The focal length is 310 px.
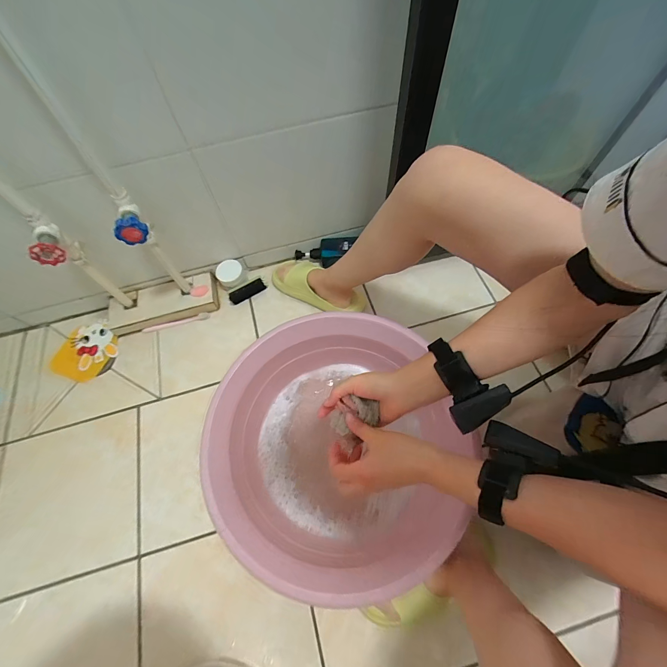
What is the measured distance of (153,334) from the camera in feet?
2.710

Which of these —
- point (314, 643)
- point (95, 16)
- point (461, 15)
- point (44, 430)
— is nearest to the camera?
point (95, 16)

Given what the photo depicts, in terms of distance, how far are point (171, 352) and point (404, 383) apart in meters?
0.639

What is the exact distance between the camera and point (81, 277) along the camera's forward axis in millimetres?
781

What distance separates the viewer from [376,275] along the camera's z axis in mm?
605

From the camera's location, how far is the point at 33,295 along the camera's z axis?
0.784 metres

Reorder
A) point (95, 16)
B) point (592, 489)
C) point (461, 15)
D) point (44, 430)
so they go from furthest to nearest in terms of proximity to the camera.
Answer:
point (44, 430), point (461, 15), point (95, 16), point (592, 489)

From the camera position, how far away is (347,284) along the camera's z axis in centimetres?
70.1

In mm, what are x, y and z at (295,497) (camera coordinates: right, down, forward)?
(-75, 329, 630)

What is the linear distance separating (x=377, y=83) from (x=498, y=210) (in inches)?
13.30

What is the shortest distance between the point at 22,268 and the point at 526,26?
3.815 feet

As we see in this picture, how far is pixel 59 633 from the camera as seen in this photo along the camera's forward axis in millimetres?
578

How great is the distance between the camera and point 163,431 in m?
0.723

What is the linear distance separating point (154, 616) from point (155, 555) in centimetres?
9.4

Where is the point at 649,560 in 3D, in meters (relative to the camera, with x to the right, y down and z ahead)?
(0.232, 0.167, 0.231)

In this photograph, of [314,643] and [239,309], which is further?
[239,309]

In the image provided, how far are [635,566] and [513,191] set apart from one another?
0.373m

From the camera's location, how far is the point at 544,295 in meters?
0.311

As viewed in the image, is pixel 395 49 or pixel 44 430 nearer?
pixel 395 49

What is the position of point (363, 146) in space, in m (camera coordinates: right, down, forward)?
(0.067, -0.414, 0.696)

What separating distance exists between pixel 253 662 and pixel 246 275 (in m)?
0.816

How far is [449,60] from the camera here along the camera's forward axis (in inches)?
23.72

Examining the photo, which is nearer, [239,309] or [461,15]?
[461,15]
